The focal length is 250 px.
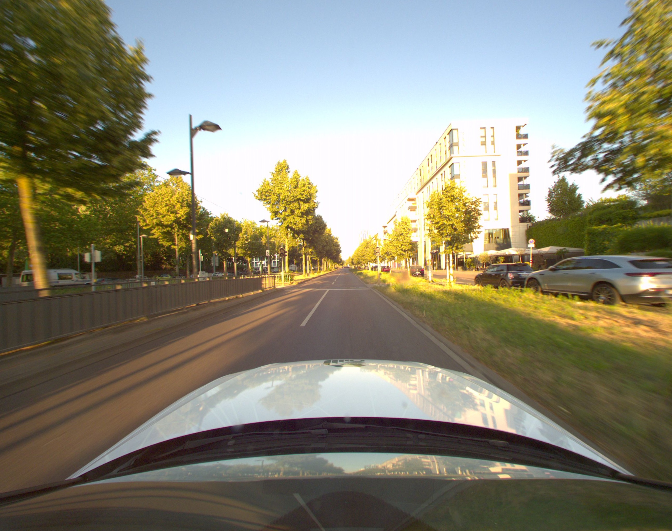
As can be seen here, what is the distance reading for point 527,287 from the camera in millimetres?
10930

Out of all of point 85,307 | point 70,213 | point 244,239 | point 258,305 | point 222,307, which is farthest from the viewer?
point 244,239

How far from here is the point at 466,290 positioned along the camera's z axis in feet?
38.8

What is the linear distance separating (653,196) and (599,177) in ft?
91.3

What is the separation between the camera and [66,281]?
28899mm

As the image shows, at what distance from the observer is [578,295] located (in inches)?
346

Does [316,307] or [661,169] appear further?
[316,307]

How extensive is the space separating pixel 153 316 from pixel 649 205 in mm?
35490

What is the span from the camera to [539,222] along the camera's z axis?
41.1 meters

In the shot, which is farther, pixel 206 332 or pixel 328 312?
pixel 328 312

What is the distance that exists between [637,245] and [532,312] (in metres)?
19.8

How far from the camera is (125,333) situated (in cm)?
529

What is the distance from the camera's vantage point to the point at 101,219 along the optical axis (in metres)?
35.4

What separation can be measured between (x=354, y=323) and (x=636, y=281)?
26.2ft

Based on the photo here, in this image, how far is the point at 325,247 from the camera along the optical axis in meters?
53.1

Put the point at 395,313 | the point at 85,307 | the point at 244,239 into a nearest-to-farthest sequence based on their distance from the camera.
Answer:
the point at 85,307, the point at 395,313, the point at 244,239

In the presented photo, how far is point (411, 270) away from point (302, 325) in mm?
25266

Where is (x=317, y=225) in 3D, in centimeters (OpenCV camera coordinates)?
(-299, -503, 3308)

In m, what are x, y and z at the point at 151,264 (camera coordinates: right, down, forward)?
(-42.19, 0.18, 56.07)

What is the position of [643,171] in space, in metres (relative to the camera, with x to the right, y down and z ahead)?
(5.81, -1.74, 4.82)

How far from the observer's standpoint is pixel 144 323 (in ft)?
19.5

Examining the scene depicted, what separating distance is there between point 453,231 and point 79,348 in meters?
15.1
